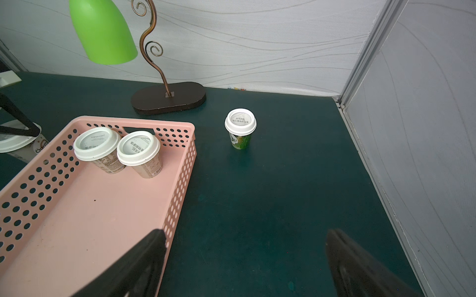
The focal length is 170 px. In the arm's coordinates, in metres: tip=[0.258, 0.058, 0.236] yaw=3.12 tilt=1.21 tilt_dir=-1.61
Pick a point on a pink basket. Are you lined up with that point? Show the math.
Pink basket: pixel (76, 213)
Spot straight below the gripper: (235, 285)
Gap right in the image: about -0.297 m
Gap up in the image: about 0.093 m
Image right, in the arm's axes = (cos(yaw), sin(yaw)) = (cos(3.12), sin(3.12)) = (-1.000, 0.022)
Image up, in the arm's axes = (-sin(yaw), cos(yaw)) = (-0.022, -1.000)
Move = gap right * image right + gap up * image up = -0.297 * (-1.000, 0.022) + 0.093 * (-0.022, -1.000) = (0.295, -0.100) m
Goal = tip + move = (0.258, 0.058) + (0.295, -0.100) = (0.553, -0.042) m
Length of the move = sqrt(0.295^2 + (-0.100)^2) = 0.311 m
Lined up (within 0.02 m)? 0.311 >= 0.02, so no
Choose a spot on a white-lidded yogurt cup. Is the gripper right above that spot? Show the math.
White-lidded yogurt cup: pixel (139, 145)
Spot straight below the gripper: (235, 285)
Gap right in the image: about -0.197 m
Gap up in the image: about 0.192 m
Image right, in the arm's axes = (cos(yaw), sin(yaw)) = (cos(3.12), sin(3.12)) = (-1.000, 0.022)
Image up, in the arm's axes = (-sin(yaw), cos(yaw)) = (-0.022, -1.000)
Move = gap right * image right + gap up * image up = -0.197 * (-1.000, 0.022) + 0.192 * (-0.022, -1.000) = (0.193, -0.196) m
Goal = tip + move = (0.258, 0.058) + (0.193, -0.196) = (0.451, -0.138) m
Length of the move = sqrt(0.193^2 + (-0.196)^2) = 0.275 m
Lined up (within 0.02 m)? 0.275 >= 0.02, so no
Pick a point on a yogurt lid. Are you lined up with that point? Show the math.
Yogurt lid: pixel (240, 121)
Spot straight below the gripper: (235, 285)
Gap right in the image: about 0.000 m
Gap up in the image: about 0.272 m
Image right, in the arm's axes = (cos(yaw), sin(yaw)) = (cos(3.12), sin(3.12)) = (-1.000, 0.022)
Image up, in the arm's axes = (-sin(yaw), cos(yaw)) = (-0.022, -1.000)
Move = gap right * image right + gap up * image up = 0.000 * (-1.000, 0.022) + 0.272 * (-0.022, -1.000) = (-0.006, -0.272) m
Goal = tip + move = (0.258, 0.058) + (-0.006, -0.272) = (0.252, -0.214) m
Length of the move = sqrt((-0.006)^2 + (-0.272)^2) = 0.272 m
Lined up (within 0.02 m)? 0.272 >= 0.02, so no
